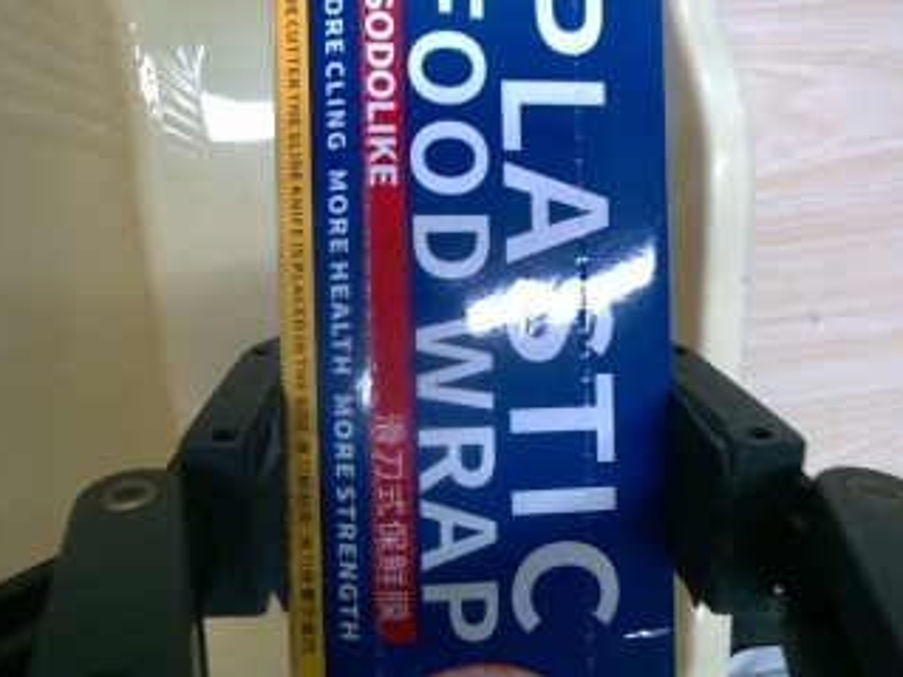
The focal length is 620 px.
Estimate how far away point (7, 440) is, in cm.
14.1
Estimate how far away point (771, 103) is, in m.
0.267
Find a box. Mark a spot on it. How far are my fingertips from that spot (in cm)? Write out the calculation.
Where the fingertips would meet: pixel (457, 381), depth ≈ 11.4 cm
Box: pixel (474, 191), depth ≈ 8.0 cm
Forward = object depth - fingertip depth = 8.0 - 11.4 = -3.4 cm
Right of the fingertips ≈ -0.1 cm
Down from the fingertips ≈ -2.7 cm
Distance = √(forward² + right² + down²) = √((-3.4)² + (-0.1)² + (-2.7)²) = 4.3 cm
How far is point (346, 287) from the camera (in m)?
0.080
